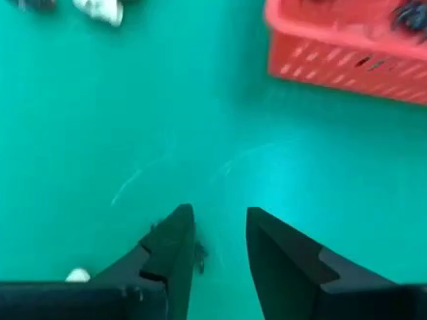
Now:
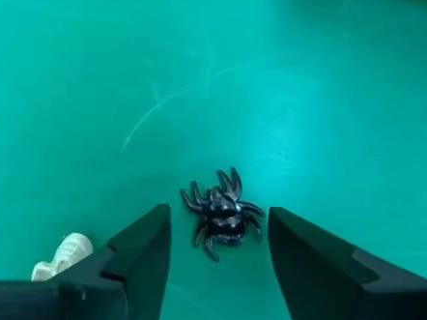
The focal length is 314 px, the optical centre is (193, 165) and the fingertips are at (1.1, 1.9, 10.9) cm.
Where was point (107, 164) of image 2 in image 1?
[102, 216]
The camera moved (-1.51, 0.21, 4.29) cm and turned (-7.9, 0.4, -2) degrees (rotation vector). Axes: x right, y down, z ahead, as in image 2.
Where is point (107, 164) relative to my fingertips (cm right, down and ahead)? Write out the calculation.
In image 1: (102, 216)
Lens distortion: small
With the camera's turn undone = (102, 216) rotated by (7.9, -0.4, 2) degrees = (100, 169)
Parallax in x = 100 − 107 = -7 px, too small to triangulate
Depth ≈ 11.1 cm
Right of the camera = (x − centre x) × depth ÷ focal length = (107 − 193) × 11.1 ÷ 314 = -3.0 cm
Down from the camera = (y − centre y) × depth ÷ focal length = (164 − 165) × 11.1 ÷ 314 = 0.0 cm
Offset = (right, down, depth) − fingertips = (-3.0, 0.0, 11.1) − (1.1, 1.9, 10.9) = (-4.1, -1.9, 0.2) cm
Would closing now pinch that exact spot? maybe
